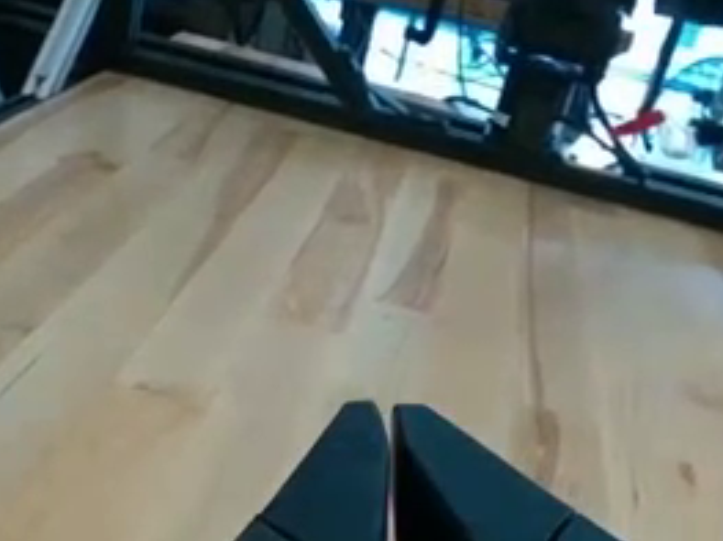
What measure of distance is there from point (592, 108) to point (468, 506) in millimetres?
721

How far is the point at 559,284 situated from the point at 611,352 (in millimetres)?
77

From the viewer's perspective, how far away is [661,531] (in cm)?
37.6

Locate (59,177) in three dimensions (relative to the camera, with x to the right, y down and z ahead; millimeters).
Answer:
(-189, -58, 553)

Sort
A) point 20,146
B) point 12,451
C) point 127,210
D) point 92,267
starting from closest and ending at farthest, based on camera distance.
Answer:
1. point 12,451
2. point 92,267
3. point 127,210
4. point 20,146

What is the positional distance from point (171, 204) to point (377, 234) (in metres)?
0.133

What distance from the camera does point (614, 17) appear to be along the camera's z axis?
0.690 m

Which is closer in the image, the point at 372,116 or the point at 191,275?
the point at 191,275

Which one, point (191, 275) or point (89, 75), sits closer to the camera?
point (191, 275)

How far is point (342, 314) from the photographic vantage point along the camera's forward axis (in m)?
0.480

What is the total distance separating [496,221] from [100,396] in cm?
35.9

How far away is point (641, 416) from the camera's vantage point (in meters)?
0.457

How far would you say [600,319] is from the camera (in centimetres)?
54.4

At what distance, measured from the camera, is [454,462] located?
87mm

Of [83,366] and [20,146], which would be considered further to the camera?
[20,146]

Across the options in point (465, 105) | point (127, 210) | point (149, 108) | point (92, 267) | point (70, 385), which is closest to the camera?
point (70, 385)

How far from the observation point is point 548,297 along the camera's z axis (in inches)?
21.86

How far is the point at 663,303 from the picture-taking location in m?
0.586

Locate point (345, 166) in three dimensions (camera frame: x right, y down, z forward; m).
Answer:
(-0.013, -0.079, 0.681)

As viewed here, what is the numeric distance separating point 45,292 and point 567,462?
26.0 cm

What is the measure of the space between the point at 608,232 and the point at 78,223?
391 millimetres

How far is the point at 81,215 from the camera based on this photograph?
0.514 metres

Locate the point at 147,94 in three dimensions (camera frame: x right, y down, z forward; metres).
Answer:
(-0.177, -0.144, 0.734)
